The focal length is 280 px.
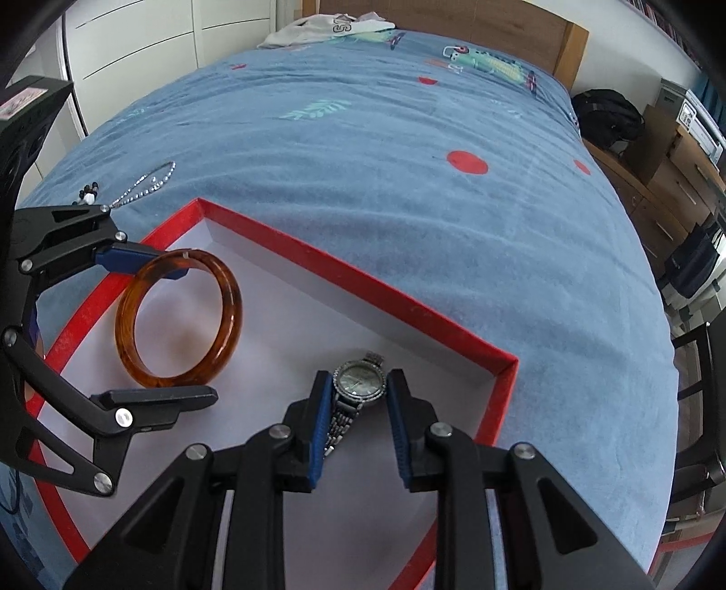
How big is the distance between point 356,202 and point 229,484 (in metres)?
0.18

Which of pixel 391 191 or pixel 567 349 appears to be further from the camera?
pixel 391 191

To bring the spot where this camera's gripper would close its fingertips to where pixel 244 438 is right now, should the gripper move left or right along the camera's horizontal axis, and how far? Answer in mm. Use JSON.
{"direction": "left", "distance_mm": 52}

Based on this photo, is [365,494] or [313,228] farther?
[313,228]

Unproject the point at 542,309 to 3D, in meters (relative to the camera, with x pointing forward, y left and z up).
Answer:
(0.143, -0.111, -0.002)

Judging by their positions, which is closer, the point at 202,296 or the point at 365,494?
the point at 365,494

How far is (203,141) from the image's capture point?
0.24 metres

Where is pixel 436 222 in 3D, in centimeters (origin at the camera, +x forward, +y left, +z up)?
(17.6, -5.2, 5.6)

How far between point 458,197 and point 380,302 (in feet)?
0.44

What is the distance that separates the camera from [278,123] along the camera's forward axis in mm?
259

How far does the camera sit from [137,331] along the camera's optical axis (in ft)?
0.41

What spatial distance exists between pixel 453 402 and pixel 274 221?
14.9cm

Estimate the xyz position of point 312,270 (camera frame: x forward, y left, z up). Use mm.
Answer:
(131, 22, 17)

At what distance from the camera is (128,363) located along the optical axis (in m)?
0.10

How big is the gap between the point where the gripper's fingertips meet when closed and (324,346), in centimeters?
2.5

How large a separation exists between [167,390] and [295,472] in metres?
0.07

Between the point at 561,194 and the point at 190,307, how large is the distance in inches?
14.33

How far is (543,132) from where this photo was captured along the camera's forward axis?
1.225 ft

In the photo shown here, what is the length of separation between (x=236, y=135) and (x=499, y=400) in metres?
0.33

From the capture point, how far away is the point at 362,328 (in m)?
0.14

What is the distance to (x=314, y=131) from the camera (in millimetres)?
249

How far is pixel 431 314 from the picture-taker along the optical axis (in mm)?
107

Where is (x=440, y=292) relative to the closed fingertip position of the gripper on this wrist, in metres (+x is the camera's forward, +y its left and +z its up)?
(0.018, -0.043, 0.044)

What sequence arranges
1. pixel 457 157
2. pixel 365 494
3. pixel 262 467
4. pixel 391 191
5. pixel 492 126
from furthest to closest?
pixel 492 126, pixel 457 157, pixel 391 191, pixel 365 494, pixel 262 467

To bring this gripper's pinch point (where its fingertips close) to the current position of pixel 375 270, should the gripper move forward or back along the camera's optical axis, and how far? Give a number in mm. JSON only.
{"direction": "forward", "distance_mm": 25}

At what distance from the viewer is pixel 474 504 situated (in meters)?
0.05

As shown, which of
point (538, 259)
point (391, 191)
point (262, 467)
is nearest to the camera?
point (262, 467)
